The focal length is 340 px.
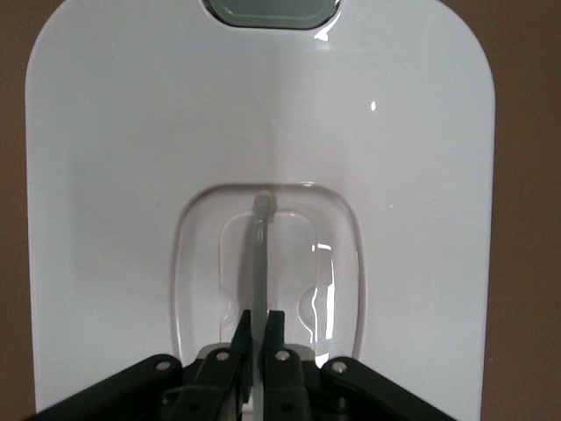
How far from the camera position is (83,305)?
17.2 centimetres

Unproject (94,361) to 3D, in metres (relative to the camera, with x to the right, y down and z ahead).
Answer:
(-0.097, 0.076, 0.173)

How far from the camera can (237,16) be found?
0.165 m

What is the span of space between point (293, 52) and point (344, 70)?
0.091 feet

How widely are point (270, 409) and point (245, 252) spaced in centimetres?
9.1

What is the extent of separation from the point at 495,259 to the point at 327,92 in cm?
15.0

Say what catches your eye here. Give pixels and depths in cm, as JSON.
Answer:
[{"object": "thin lid handle", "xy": [259, 254], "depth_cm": 16.3}]

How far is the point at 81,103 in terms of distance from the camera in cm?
16.6

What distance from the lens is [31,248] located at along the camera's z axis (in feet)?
0.552

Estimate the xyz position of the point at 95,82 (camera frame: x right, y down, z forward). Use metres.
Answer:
(-0.092, -0.065, 0.166)

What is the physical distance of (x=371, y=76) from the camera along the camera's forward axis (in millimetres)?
172

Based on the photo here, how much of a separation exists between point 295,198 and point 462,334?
0.117 meters

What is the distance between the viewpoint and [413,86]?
174 mm

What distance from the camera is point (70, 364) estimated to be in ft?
0.567

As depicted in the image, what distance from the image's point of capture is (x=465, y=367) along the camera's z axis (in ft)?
0.600
